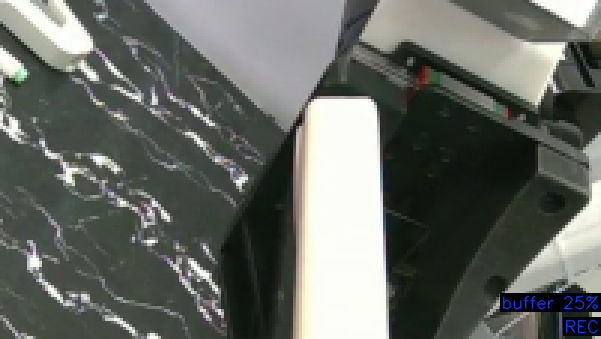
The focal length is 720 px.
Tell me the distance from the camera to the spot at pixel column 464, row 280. 21.8 centimeters
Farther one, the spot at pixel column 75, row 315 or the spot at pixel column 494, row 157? The spot at pixel column 75, row 315
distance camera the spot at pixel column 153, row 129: 62.6 centimeters
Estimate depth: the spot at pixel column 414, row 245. 24.3 centimeters
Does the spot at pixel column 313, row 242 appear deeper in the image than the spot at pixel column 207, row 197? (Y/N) N
